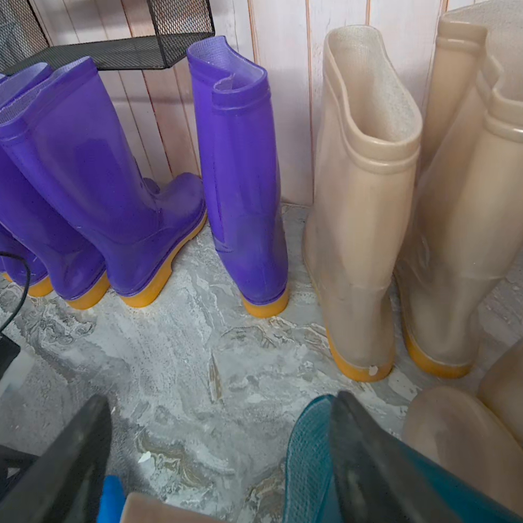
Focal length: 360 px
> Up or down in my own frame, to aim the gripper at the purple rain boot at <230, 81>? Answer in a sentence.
To aim directly at the purple rain boot at <230, 81>, the end effector must shift, in its own frame, up.
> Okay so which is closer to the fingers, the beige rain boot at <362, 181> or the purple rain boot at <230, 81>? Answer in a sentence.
Measured against the beige rain boot at <362, 181> and the purple rain boot at <230, 81>, the gripper tips sit closer to the beige rain boot.
